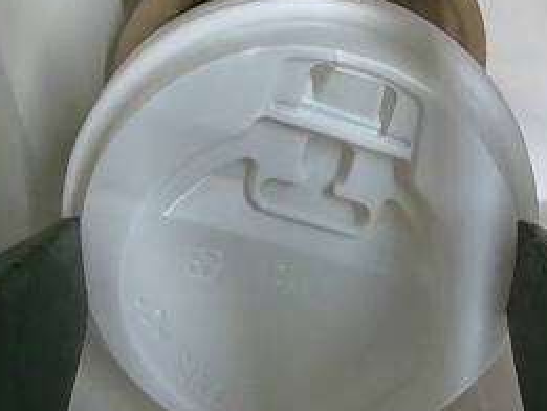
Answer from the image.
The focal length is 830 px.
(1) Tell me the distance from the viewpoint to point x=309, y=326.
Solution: 14.9cm
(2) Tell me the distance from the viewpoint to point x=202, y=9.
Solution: 13.1cm
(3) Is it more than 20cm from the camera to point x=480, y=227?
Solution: No
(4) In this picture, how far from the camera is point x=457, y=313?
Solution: 14.4cm
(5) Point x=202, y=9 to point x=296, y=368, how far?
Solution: 6.7cm
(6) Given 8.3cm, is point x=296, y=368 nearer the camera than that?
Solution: No
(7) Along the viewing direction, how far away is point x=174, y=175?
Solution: 13.8cm
